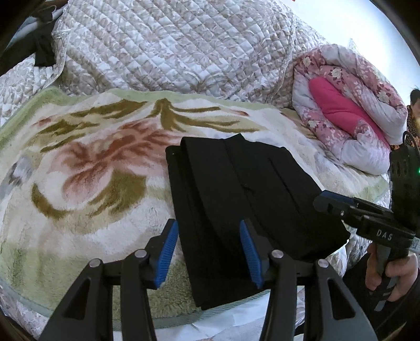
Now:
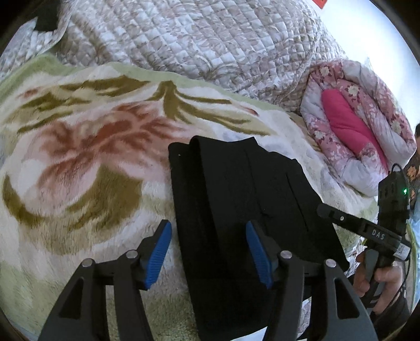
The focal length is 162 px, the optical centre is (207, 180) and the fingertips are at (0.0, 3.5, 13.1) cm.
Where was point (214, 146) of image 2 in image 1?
[200, 143]
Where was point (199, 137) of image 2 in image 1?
[186, 137]
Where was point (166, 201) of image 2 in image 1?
[165, 189]
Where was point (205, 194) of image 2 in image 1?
[195, 181]
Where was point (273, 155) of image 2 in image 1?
[258, 145]
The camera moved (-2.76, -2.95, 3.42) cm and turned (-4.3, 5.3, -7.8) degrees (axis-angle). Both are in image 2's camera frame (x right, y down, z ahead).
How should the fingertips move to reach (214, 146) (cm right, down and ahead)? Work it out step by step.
Match in image 1: (200, 143)
Lens distortion: small
With the camera's turn undone = (200, 143) rotated by (4.3, -5.3, 7.8) degrees = (191, 128)
Parallax in x = 191 − 214 = -23 px
Pixels from centre = 191 − 207 = -16 px
Depth = (focal length × move right − pixels from centre × move ahead) / parallax = (162 × (-2.76) − (-16) × 3.42) / (-23) = (-447.12 − (-54.72)) / (-23) = -392.4 / (-23) = 17.1 cm
Right of the camera = (x − centre x) × depth / focal length = (214 − 207) × 17.1 / 162 = 0.7 cm
Down from the camera = (y − centre y) × depth / focal length = (146 − 180) × 17.1 / 162 = -3.6 cm
Offset = (right, down, depth) − fingertips = (0.7, -3.6, 17.1) − (0.0, 3.5, 13.1) = (0.7, -7.1, 4.0) cm
If I closed now, would that point be between the fingertips? no
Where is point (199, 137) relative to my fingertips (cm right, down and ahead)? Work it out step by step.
Match in image 1: (186, 137)
Lens distortion: small
With the camera's turn undone = (186, 137) rotated by (4.3, -5.3, 7.8) degrees = (177, 119)
Parallax in x = 177 − 199 = -22 px
Pixels from centre = 177 − 207 = -30 px
Depth = (focal length × move right − pixels from centre × move ahead) / parallax = (162 × (-2.76) − (-30) × 3.42) / (-22) = (-447.12 − (-102.6)) / (-22) = -344.52 / (-22) = 15.7 cm
Right of the camera ≈ -0.8 cm
Down from the camera ≈ -4.3 cm
Offset = (right, down, depth) − fingertips = (-0.8, -4.3, 15.7) − (0.0, 3.5, 13.1) = (-0.8, -7.8, 2.6) cm
If I closed now, would that point be between the fingertips? no
